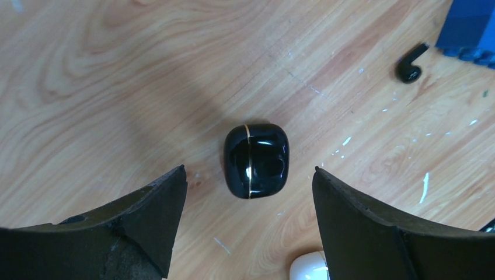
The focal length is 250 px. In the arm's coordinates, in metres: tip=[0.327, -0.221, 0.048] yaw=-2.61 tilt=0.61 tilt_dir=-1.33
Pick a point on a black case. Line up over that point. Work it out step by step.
Black case: pixel (256, 161)
Going straight down, the gripper lands at: (246, 164)
Offset right in the image ≈ 0.006 m
Offset up in the image ≈ 0.003 m
Image right, in the arm's axes = (cos(yaw), sin(yaw)) = (cos(-2.61), sin(-2.61)) = (-0.862, -0.507)
Image up, in the arm's axes = (-sin(yaw), cos(yaw)) = (0.507, -0.862)
Move = offset right × image right + offset up × image up = 0.006 × (-0.862, -0.507) + 0.003 × (0.507, -0.862) = (-0.004, -0.006) m
Goal = tip + move = (0.327, -0.221) + (-0.004, -0.006) = (0.323, -0.227) m
Distance to move = √((-0.004)² + (-0.006)²) = 0.007 m
Lined up already (within 0.02 m)? 0.007 < 0.02, so yes
